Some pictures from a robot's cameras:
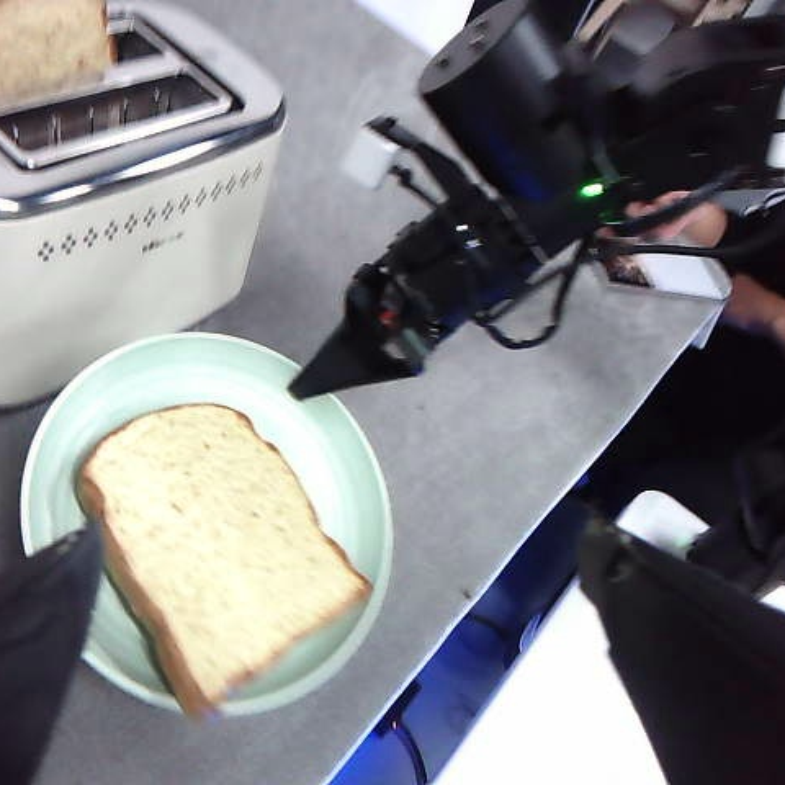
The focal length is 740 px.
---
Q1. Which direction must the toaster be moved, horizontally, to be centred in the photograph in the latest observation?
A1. right

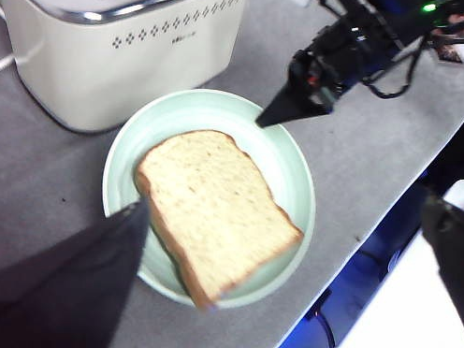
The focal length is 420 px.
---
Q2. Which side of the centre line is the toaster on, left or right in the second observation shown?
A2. left

